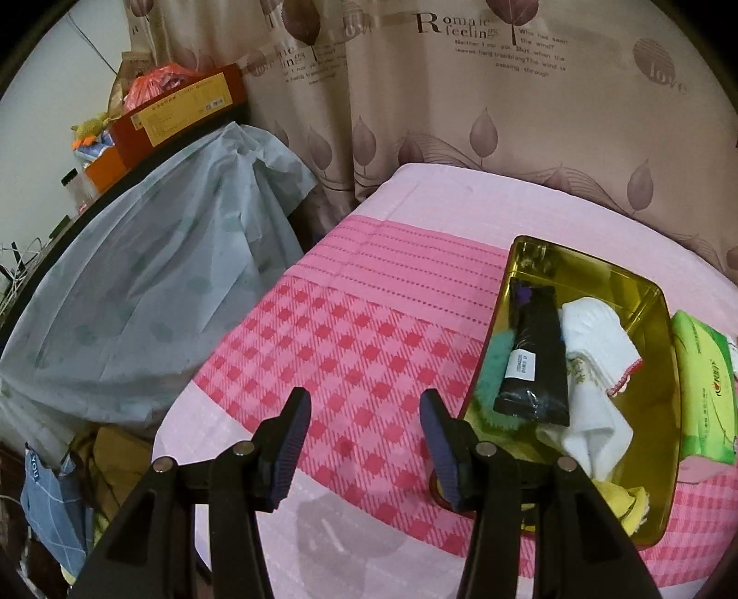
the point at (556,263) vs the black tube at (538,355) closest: The black tube at (538,355)
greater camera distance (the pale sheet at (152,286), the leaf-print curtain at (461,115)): The pale sheet
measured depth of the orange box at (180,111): 40.0 centimetres
